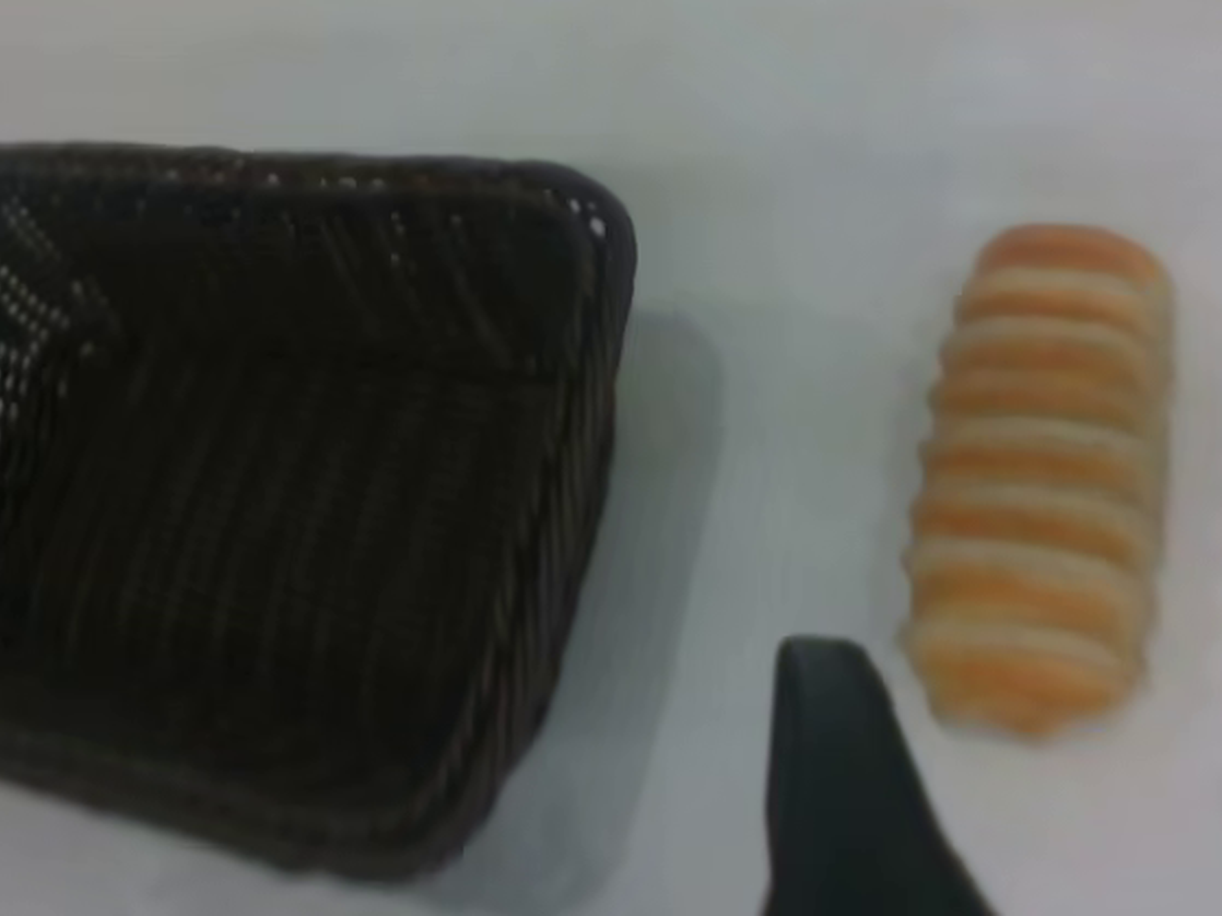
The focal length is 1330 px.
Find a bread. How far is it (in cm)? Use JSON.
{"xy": [1030, 560], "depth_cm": 34.5}
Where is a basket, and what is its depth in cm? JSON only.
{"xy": [224, 440], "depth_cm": 50.5}
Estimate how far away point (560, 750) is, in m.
0.409
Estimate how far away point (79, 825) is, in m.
0.459
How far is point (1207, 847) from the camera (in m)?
0.337
